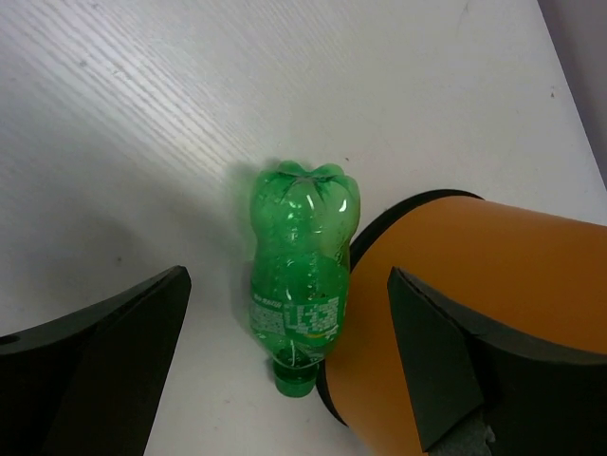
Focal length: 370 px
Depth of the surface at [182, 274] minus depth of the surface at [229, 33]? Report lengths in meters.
About -0.062 m

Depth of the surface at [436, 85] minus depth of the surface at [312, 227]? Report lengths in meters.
About 0.081 m

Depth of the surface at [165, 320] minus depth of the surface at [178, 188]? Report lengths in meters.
About -0.090 m

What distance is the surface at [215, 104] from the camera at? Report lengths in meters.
About 0.212 m

